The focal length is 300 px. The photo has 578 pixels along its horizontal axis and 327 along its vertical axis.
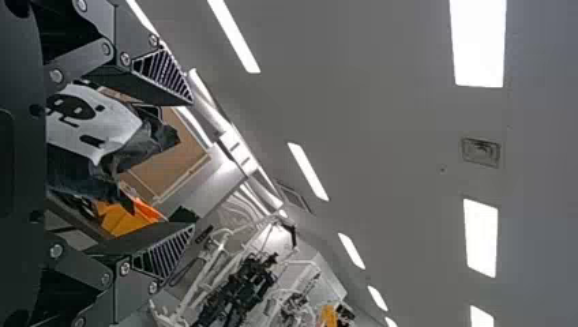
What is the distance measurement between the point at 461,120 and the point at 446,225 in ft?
4.92

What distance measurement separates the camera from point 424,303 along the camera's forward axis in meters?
5.21

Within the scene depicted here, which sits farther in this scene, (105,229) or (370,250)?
(370,250)

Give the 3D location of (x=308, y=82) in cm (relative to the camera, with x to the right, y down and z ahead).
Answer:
(15.6, -82.6, 306.3)

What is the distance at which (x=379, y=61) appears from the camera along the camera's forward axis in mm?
2249

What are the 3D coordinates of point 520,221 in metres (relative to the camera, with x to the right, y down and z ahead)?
(1.863, 0.489, 2.413)

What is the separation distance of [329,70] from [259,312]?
3.98 metres

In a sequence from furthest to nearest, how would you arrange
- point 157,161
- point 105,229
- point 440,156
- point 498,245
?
point 157,161, point 498,245, point 440,156, point 105,229

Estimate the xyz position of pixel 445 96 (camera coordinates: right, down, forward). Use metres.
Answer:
(1.062, -0.465, 2.066)

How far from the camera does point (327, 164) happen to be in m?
4.06

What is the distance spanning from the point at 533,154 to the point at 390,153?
1.20m

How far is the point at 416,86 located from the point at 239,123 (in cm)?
366.9

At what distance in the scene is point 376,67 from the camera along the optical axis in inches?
90.77

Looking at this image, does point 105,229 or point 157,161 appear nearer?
point 105,229

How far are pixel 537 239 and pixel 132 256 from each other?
3.15 meters

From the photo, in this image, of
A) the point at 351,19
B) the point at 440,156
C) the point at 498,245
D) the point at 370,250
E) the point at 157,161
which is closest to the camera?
the point at 351,19

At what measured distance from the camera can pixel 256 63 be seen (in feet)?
11.39

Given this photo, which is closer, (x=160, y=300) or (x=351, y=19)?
(x=351, y=19)

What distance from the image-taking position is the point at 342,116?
10.088ft

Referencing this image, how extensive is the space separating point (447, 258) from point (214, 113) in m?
4.05

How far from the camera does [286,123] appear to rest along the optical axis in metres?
4.06

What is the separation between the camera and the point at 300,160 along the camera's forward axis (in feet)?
15.01

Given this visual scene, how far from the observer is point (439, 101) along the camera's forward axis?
2.13 meters
